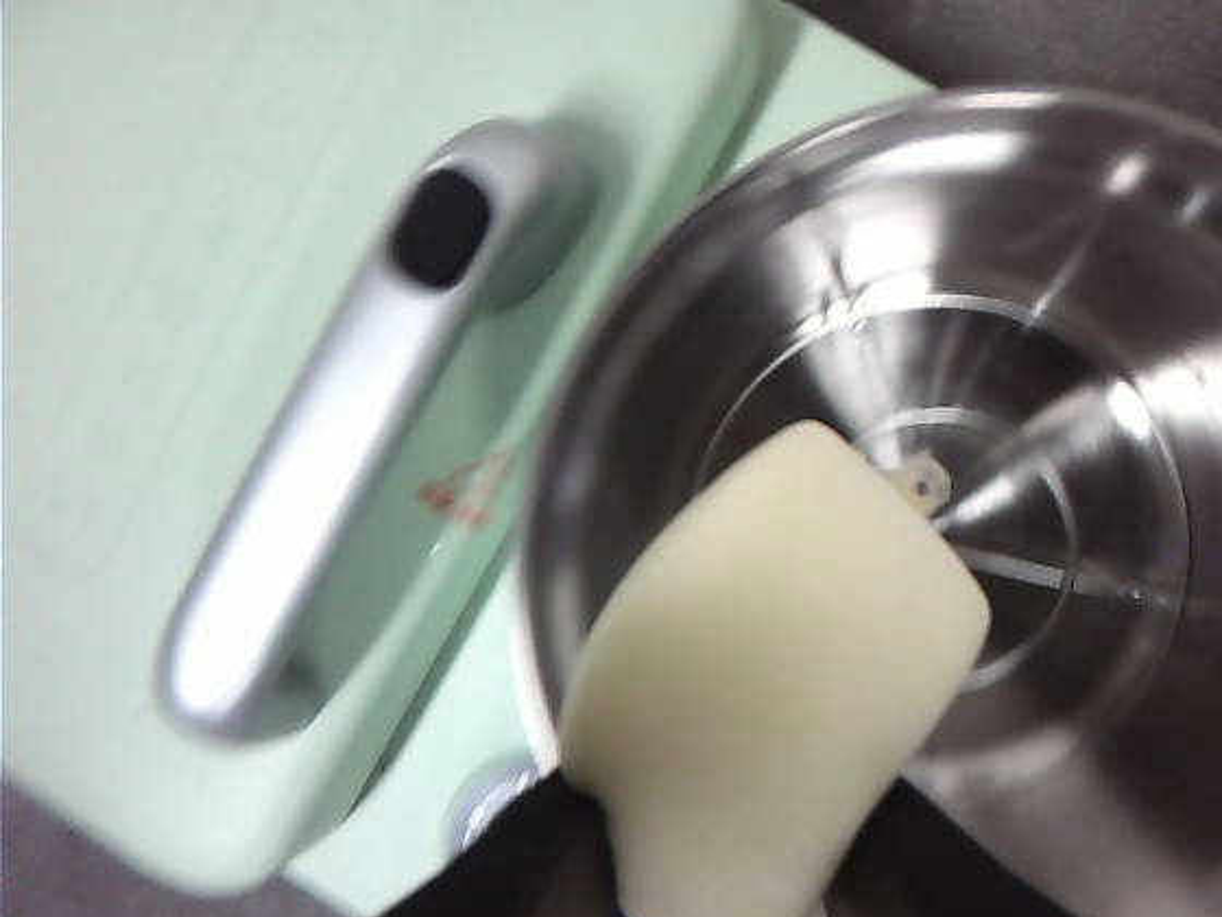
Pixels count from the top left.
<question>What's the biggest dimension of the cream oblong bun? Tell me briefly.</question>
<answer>Probably 5.3 cm.</answer>
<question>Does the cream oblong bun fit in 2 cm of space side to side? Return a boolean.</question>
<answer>False</answer>
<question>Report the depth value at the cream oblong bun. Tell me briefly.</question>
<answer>About 10.1 cm from the camera.</answer>
